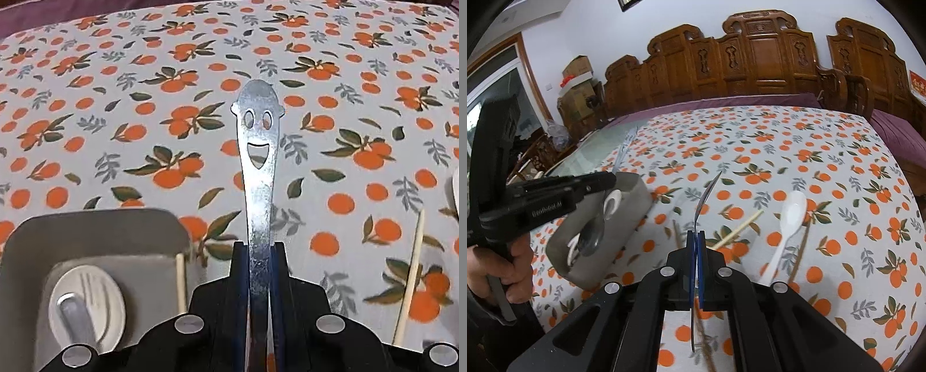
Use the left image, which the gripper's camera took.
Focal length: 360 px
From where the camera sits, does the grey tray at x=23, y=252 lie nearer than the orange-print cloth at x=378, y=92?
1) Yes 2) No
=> 1) Yes
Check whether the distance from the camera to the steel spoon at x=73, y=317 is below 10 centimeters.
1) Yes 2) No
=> 2) No
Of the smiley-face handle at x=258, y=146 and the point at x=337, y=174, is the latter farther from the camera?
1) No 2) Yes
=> 2) Yes
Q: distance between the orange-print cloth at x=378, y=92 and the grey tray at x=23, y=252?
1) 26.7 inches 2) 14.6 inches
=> 2) 14.6 inches
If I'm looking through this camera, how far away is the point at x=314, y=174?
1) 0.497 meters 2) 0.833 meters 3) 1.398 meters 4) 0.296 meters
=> 4) 0.296 meters
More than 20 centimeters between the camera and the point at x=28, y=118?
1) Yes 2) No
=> 1) Yes
